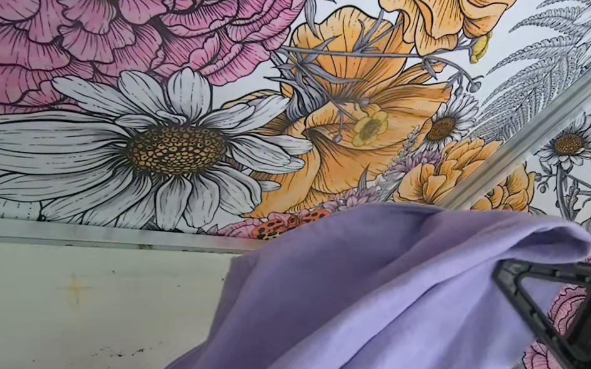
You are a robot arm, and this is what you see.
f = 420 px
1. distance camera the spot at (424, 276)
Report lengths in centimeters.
20.9
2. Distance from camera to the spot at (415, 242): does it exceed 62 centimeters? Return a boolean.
false
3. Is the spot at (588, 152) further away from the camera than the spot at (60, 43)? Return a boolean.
true
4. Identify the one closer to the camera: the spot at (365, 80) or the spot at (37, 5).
spot at (37, 5)
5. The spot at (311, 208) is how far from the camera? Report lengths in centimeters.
71.5
